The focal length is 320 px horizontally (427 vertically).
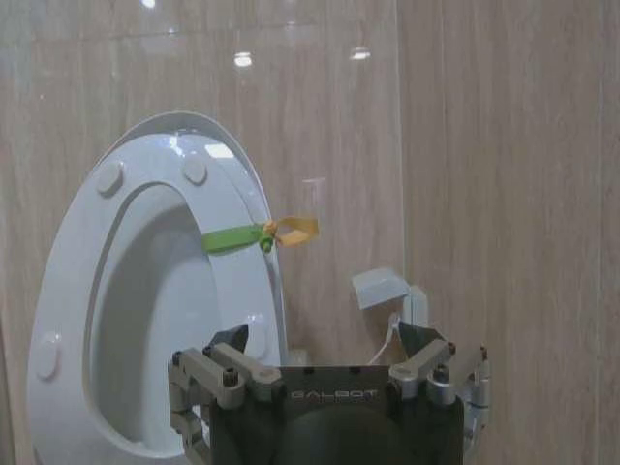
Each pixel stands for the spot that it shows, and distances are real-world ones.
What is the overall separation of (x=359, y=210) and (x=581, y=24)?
473 mm

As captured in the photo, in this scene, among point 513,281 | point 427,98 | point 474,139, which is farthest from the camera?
point 427,98

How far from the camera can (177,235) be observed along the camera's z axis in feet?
1.694

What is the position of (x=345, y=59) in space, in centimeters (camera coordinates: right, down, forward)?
(7.8, -32.0, 75.6)

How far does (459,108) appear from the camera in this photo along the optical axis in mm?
559

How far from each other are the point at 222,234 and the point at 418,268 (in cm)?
46.8

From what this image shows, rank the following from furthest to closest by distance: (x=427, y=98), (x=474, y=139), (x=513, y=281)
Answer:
(x=427, y=98) → (x=474, y=139) → (x=513, y=281)

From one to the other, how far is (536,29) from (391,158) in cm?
38.2

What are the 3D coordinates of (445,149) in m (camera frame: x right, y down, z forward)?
(0.259, -0.128, 0.613)

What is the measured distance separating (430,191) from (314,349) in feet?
1.228

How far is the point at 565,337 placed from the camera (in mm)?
343

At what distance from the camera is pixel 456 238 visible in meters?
0.572

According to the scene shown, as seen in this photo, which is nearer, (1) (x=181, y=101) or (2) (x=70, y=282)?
(2) (x=70, y=282)

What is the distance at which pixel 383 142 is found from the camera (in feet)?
2.461

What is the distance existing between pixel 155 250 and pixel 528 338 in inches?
21.79

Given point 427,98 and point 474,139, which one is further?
point 427,98

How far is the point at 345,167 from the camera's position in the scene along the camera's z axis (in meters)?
0.748

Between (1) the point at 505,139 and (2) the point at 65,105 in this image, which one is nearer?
(1) the point at 505,139

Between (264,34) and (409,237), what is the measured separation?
504 mm

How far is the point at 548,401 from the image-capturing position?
368mm

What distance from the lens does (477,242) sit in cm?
51.5

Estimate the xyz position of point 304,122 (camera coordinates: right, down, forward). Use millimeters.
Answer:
(-20, -204, 749)

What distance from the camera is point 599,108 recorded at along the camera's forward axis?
11.81 inches
